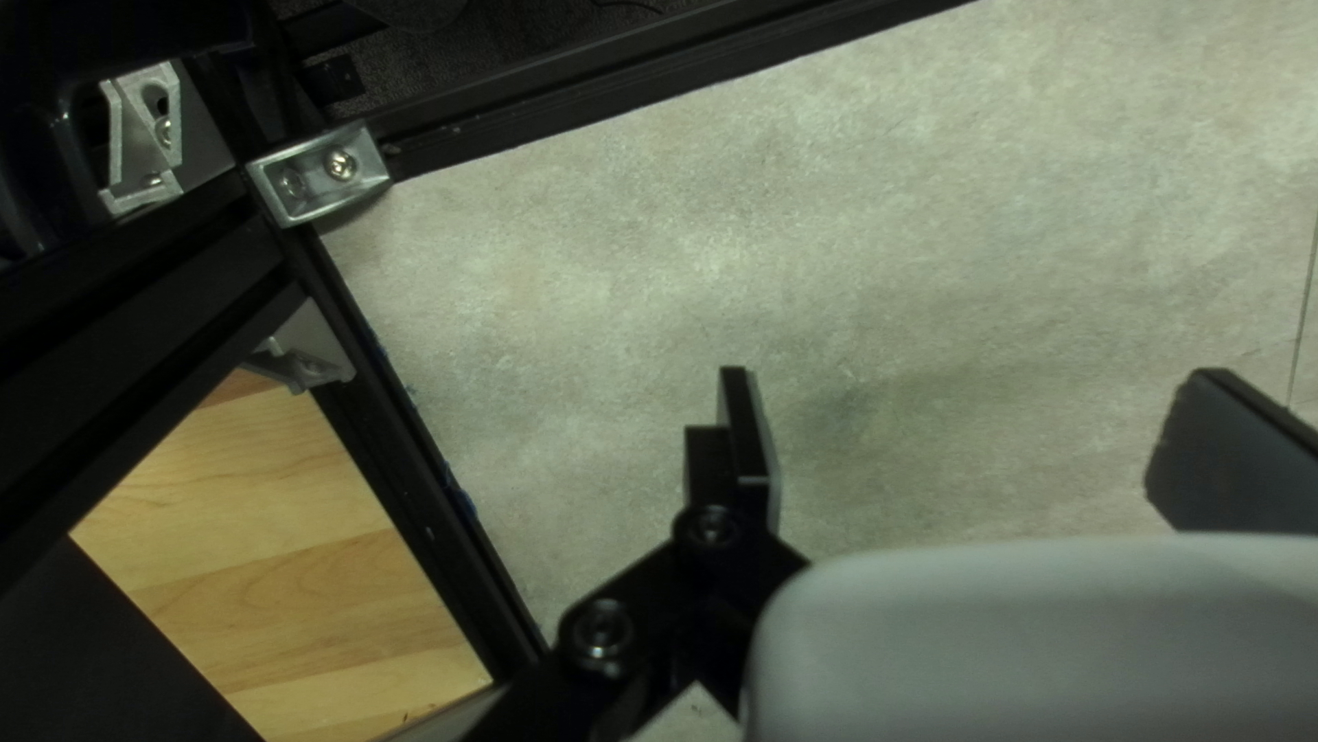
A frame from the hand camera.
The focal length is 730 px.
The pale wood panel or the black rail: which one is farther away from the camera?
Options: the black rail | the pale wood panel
the pale wood panel
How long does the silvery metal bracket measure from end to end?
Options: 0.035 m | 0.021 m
0.035 m
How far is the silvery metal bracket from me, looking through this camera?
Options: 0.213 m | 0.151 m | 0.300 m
0.213 m
